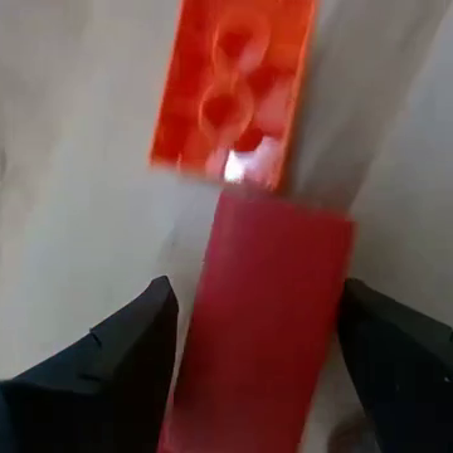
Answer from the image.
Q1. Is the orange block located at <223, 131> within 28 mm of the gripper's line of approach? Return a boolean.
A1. false

